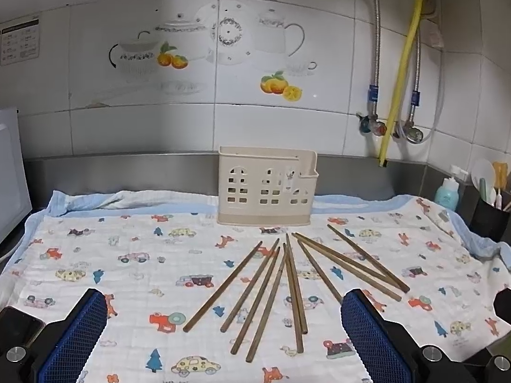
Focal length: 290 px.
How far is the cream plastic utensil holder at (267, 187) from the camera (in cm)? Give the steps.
True size ≈ 18.9 cm
Opposite edges: (219, 185), (315, 189)
Apparent size = √((315 - 219)² + (189 - 185)²) = 96 px
Distance = focal length × true size / apparent size = 290 × 18.9 / 96 = 57.1 cm
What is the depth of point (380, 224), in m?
0.59
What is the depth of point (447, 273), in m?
0.42
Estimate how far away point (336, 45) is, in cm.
57.4
